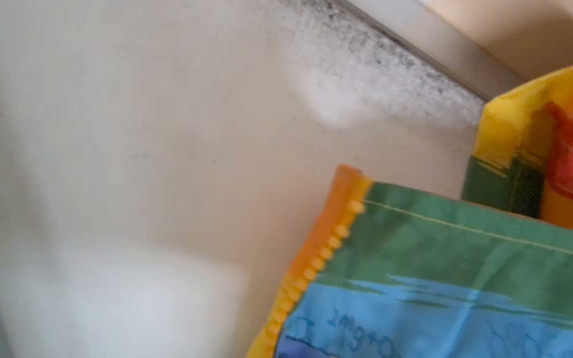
Along the camera's viewing axis, point <34, 295> is 10.2 cm out.
In this image, the depth of point <88, 266> is roughly 10.8 cm.
Checking point <44, 212> against point <312, 86>, the one with less depth is point <44, 212>.
The estimated distance from point <88, 266> to point <44, 212> is 2.2 cm.
Looking at point <364, 122> and point <190, 151>, what sits nearer the lens is point <190, 151>.
The depth of point <239, 97> is 13.0 cm.
A string stretched from point <364, 122> to point <34, 295> would measure 13.9 cm.
